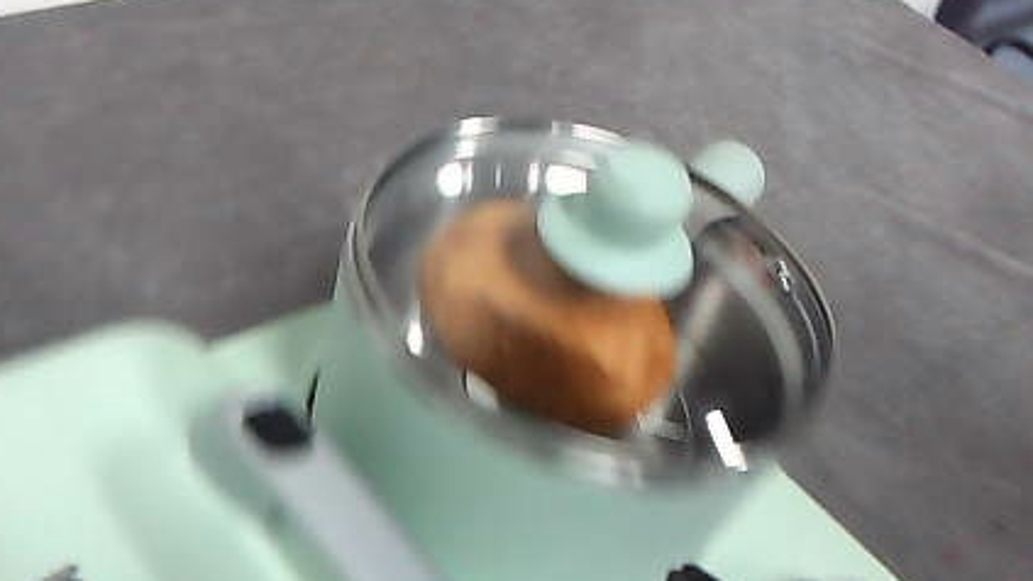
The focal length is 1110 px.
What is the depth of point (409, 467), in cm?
32.8
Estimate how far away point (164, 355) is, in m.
0.37
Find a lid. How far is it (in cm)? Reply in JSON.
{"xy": [528, 216], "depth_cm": 36.4}
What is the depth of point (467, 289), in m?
0.35
